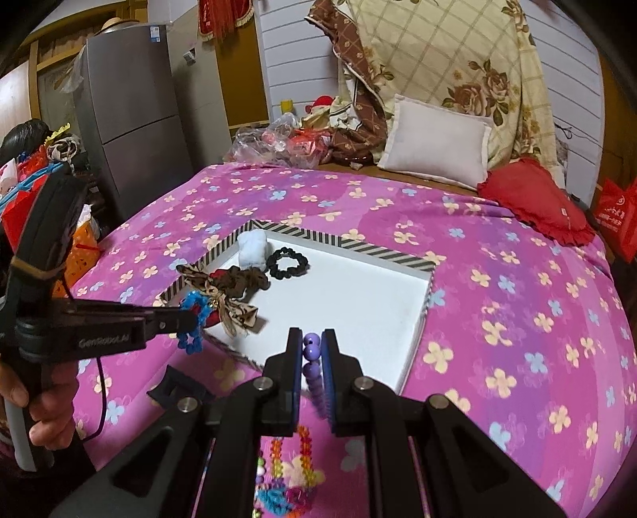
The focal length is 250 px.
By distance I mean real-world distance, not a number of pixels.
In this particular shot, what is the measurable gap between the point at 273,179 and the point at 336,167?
0.915 ft

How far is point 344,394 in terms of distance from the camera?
3.00 inches

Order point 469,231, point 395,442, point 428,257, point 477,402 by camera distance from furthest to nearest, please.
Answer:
point 469,231
point 428,257
point 477,402
point 395,442

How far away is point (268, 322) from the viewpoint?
0.303 m

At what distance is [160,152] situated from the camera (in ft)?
3.671

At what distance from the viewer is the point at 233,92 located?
112.1cm

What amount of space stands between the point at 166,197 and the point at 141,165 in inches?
25.33

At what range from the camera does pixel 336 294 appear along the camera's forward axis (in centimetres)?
32.6

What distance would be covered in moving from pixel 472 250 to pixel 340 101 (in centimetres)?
86.8

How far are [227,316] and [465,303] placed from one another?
1.061 feet

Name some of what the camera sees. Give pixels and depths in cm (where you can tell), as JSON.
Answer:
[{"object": "grey fridge", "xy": [131, 111], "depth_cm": 84.1}, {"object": "red cushion", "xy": [537, 199]}, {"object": "purple bead bracelet", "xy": [313, 354]}, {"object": "blue bead bracelet", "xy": [193, 346]}]

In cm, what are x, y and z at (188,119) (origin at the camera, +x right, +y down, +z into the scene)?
(-89.6, -115.0, 140.7)

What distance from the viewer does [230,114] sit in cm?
123.7

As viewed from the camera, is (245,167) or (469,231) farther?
(245,167)

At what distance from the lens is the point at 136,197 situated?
1.090 meters

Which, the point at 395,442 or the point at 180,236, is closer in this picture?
the point at 395,442

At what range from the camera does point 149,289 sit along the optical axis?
38.1cm

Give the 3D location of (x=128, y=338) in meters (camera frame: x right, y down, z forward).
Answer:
(-0.095, 0.035, 0.100)
